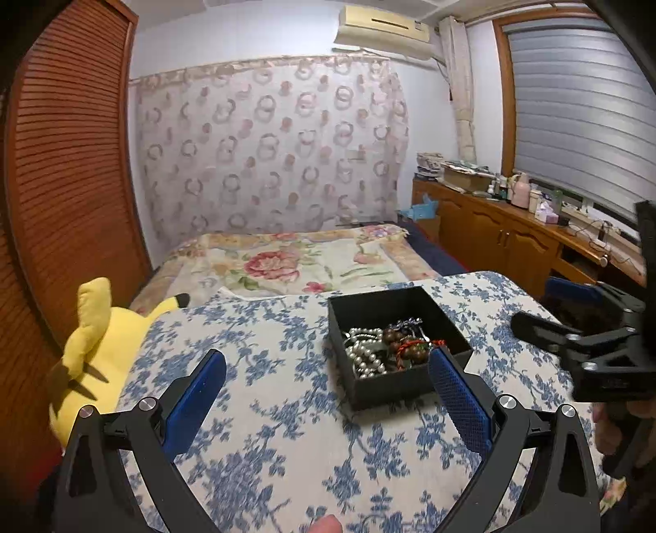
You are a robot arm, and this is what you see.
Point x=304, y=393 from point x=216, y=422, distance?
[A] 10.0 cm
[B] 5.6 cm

A

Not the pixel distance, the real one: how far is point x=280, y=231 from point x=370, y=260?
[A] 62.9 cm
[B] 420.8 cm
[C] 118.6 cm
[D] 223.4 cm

C

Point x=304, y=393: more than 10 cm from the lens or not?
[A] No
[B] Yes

B

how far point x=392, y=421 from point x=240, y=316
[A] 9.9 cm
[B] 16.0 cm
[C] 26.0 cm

C

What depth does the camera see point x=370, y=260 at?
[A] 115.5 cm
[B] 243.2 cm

A

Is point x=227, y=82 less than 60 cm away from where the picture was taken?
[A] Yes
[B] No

B

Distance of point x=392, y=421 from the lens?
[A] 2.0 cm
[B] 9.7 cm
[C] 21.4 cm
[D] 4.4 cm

C

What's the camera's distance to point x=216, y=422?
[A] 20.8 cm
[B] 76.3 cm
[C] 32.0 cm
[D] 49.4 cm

A

